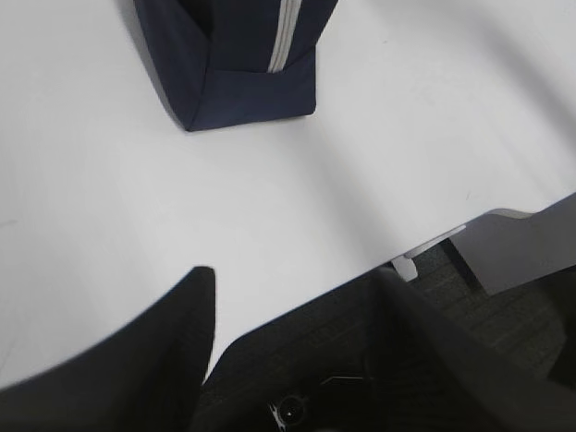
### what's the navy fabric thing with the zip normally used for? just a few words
carrying or storing things

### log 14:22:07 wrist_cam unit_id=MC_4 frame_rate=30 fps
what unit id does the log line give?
the unit id in the log is MC_4.

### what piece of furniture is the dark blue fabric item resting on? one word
table

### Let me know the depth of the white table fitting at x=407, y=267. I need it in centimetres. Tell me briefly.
Looks like 130.3 centimeters.

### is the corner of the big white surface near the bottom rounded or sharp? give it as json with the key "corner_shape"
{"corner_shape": "rounded"}

